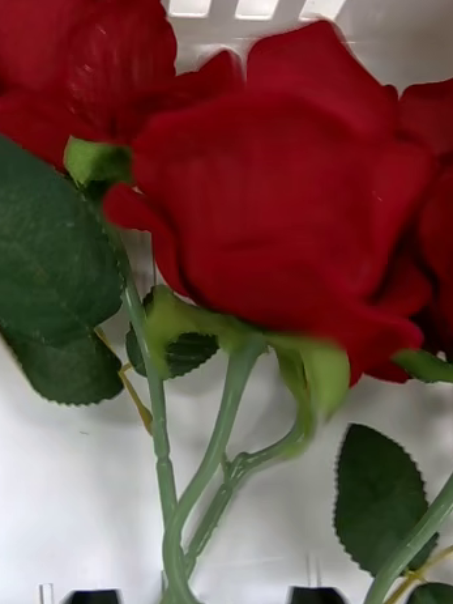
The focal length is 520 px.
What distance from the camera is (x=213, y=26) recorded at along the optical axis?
0.667 ft

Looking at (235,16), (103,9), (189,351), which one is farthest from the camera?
(235,16)

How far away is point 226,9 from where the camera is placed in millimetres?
197

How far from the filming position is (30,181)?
13.8 cm

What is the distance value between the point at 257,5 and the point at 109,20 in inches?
3.48

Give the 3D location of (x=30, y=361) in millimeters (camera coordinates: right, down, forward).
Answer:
(-63, 19, 159)

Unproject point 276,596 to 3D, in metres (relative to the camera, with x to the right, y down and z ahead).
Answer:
(0.020, 0.119, 0.198)

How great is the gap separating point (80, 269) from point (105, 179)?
2.6cm

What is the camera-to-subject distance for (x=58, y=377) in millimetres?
161

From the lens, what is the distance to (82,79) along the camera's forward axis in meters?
0.131

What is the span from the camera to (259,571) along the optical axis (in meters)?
0.197

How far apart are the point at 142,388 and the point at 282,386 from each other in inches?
2.19

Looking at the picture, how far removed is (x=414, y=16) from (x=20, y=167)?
0.165m

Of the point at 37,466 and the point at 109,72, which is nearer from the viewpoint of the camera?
the point at 109,72

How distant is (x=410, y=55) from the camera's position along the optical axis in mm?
223

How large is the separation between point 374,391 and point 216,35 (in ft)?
0.504

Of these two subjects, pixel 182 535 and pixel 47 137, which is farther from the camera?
pixel 182 535

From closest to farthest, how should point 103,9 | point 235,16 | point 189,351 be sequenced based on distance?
point 103,9, point 189,351, point 235,16

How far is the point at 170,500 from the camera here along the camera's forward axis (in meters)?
0.189

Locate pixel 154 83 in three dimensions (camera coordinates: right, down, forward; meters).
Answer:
(-0.019, -0.058, 0.140)

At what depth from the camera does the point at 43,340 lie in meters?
0.156

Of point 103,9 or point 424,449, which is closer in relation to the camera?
point 103,9
